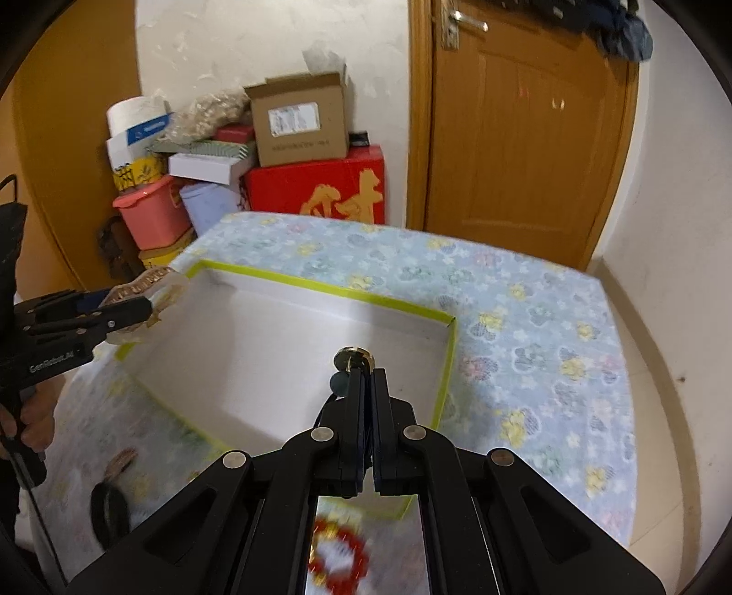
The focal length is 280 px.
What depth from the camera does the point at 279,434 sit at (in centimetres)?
17.9

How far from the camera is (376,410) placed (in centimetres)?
8.8

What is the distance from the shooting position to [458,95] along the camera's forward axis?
0.615m

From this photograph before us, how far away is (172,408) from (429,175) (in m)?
0.912

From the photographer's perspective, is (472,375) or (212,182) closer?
(472,375)

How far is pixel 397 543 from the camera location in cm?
12.6

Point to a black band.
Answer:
[108, 511]

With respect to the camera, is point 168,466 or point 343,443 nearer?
point 343,443

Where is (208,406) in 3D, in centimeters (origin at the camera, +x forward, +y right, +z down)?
(19.2, -12.6, 8.0)

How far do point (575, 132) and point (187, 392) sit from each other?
1.191 m

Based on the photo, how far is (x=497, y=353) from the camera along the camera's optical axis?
222mm

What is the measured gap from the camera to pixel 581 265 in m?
1.028

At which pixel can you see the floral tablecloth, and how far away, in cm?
(526, 321), 24.5 cm

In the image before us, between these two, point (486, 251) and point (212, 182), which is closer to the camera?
point (486, 251)

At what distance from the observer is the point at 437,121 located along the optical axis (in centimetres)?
68.6

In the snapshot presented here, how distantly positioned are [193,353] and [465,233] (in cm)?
96.9

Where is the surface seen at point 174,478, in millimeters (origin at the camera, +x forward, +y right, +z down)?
(147, -144, 129)

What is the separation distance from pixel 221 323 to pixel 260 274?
0.205 feet

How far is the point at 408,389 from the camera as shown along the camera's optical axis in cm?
20.2
